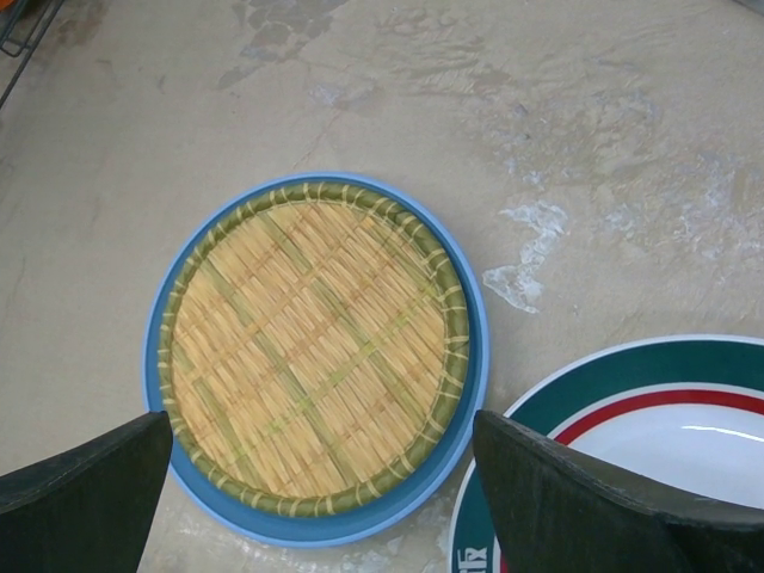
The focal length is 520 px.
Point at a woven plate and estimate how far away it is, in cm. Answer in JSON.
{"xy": [314, 328], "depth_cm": 28.9}
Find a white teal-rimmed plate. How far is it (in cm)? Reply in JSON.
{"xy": [694, 408], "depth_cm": 21.2}
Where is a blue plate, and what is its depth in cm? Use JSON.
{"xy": [293, 531], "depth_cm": 25.5}
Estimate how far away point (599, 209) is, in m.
0.264
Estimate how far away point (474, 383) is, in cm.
24.3
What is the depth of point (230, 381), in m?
0.297
